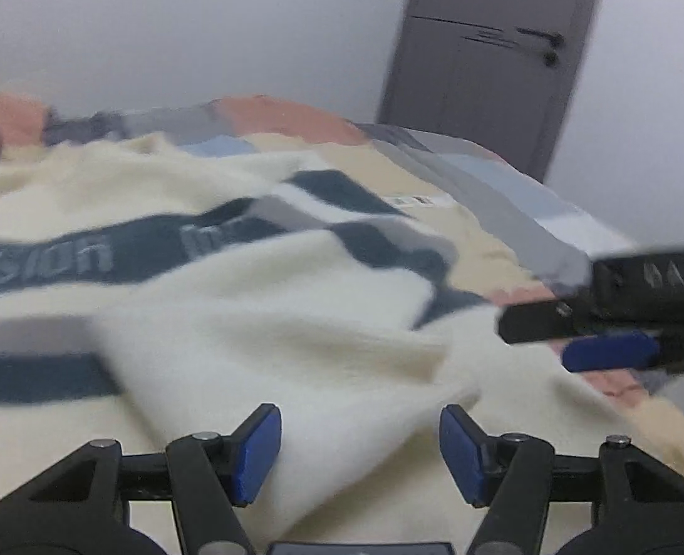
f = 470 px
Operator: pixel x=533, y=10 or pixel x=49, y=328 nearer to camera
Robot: Pixel x=49, y=328.
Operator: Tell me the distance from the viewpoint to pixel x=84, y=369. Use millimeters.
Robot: Roughly 208 mm.
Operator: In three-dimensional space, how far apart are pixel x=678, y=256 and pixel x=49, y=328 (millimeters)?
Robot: Roughly 301 mm.
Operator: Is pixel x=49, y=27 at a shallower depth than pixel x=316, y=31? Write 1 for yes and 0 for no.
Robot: 1
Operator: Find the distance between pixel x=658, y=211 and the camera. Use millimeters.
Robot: Roughly 968 mm.
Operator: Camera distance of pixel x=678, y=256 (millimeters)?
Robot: Roughly 136 mm.
